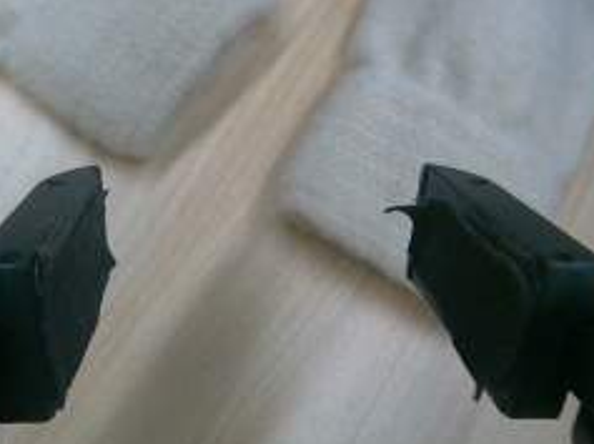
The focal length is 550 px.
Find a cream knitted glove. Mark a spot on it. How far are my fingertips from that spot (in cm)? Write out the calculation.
Where the fingertips would meet: at (274, 225), depth ~ 11.2 cm
Cream knitted glove: at (492, 41), depth ~ 15.9 cm
Forward = object depth - fingertip depth = 15.9 - 11.2 = 4.7 cm
Right of the fingertips ~ 6.8 cm
Down from the fingertips ~ -5.3 cm
Straight-line distance = sqrt(forward**2 + right**2 + down**2) = sqrt(4.7**2 + 6.8**2 + (-5.3)**2) = 9.8 cm
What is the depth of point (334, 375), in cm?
15.1
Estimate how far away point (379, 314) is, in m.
0.158
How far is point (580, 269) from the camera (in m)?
0.071
